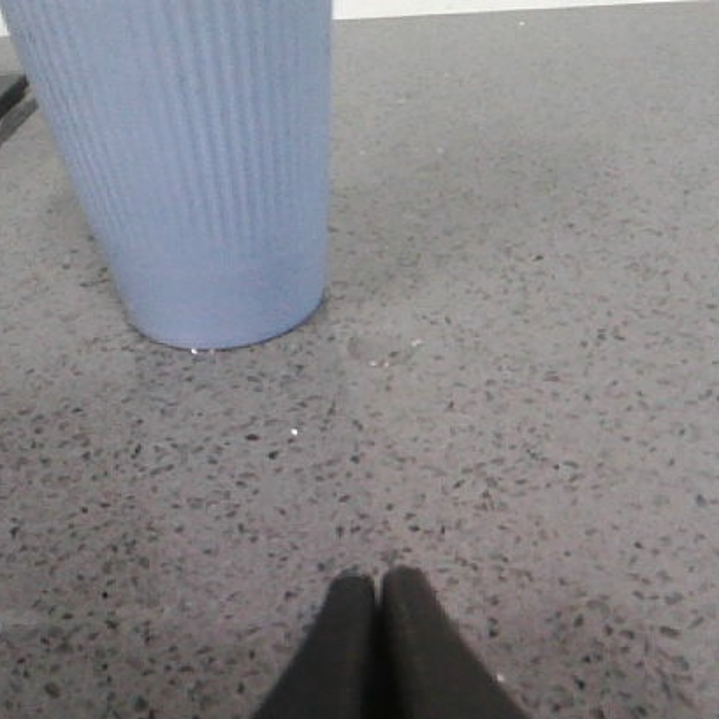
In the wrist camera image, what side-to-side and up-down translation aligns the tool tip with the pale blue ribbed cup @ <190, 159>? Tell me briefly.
Slide 42 mm left and 54 mm up.
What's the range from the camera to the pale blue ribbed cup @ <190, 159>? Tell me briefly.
Maybe 193 mm.
